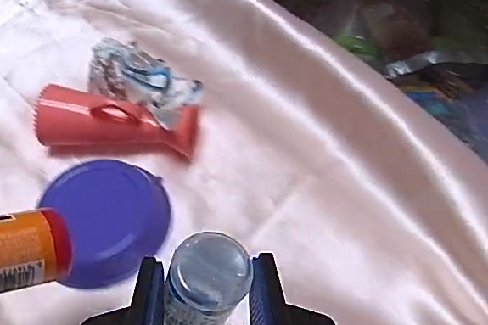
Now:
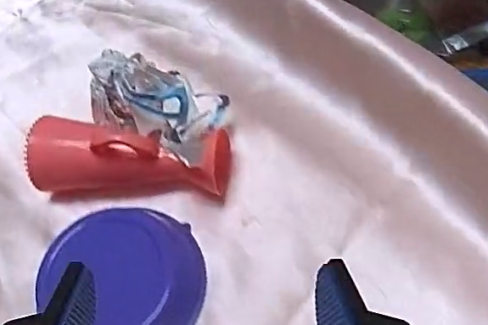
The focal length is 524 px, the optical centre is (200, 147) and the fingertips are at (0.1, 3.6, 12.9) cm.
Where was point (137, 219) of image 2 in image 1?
[121, 170]
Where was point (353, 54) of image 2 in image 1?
[304, 62]
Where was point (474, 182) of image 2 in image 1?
[391, 165]
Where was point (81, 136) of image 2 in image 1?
[81, 101]
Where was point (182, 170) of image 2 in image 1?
[160, 135]
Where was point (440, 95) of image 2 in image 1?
[368, 95]
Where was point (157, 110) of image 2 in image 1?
[146, 83]
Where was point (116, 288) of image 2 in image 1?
[97, 220]
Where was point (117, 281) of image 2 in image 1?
[98, 215]
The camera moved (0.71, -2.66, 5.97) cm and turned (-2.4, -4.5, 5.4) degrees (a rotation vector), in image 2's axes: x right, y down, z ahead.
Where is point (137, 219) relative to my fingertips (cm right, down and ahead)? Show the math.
Match in image 1: (121, 170)
Lens distortion: small
With the camera's turn undone = (121, 170) rotated by (2.4, 4.5, -5.4) degrees = (164, 153)
Shift in y = 153 - 219 = -66 px
Pixels from centre = 153 - 147 = 6 px
Depth = (focal length · move down - pixels from centre · move ahead) / shift = (524 · (-2.66) - 6 · 5.97) / (-66) = (-1393.84 - 35.82) / (-66) = -1429.66 / (-66) = 21.7 cm
Right of the camera = (x - centre x) · depth / focal length = (137 - 200) · 21.7 / 524 = -2.6 cm
Down from the camera = (y - centre y) · depth / focal length = (219 - 147) · 21.7 / 524 = 3.0 cm
Offset = (right, down, depth) - fingertips = (-2.6, 3.0, 21.7) - (0.1, 3.6, 12.9) = (-2.7, -0.6, 8.8) cm
Between the fingers? no
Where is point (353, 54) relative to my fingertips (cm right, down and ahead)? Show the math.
Match in image 1: (304, 62)
Lens distortion: small
With the camera's turn undone = (304, 62) rotated by (2.4, 4.5, -5.4) degrees = (339, 26)
Shift in y = 26 - 54 = -28 px
Pixels from centre = 26 - 147 = -121 px
Depth = (focal length · move down - pixels from centre · move ahead) / shift = (524 · (-2.66) - (-121) · 5.97) / (-28) = (-1393.84 - (-722.37)) / (-28) = -671.47 / (-28) = 24.0 cm
Right of the camera ≈ 7.3 cm
Down from the camera ≈ -4.4 cm
Offset = (right, down, depth) - fingertips = (7.3, -4.4, 24.0) - (0.1, 3.6, 12.9) = (7.2, -8.0, 11.1) cm
Between the fingers? no
